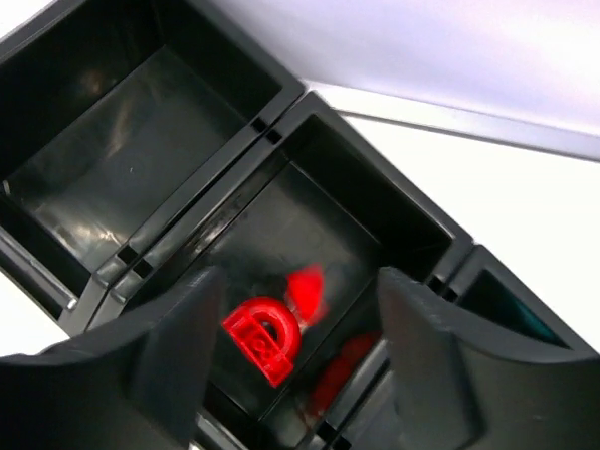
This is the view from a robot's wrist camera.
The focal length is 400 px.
| viewer distance to the red arch brick located at (263, 338) (cm) | 24.4 |
| the red arch brick located at (263, 338) → the spot at (403, 110) length (cm) | 20.3 |
| nearer of the spot at (101, 91) and the spot at (334, 73) | spot at (101, 91) |
| the spot at (240, 362) distance from lens (cm) | 25.3 |
| distance from the spot at (101, 91) to the spot at (18, 260) (cm) | 11.9 |
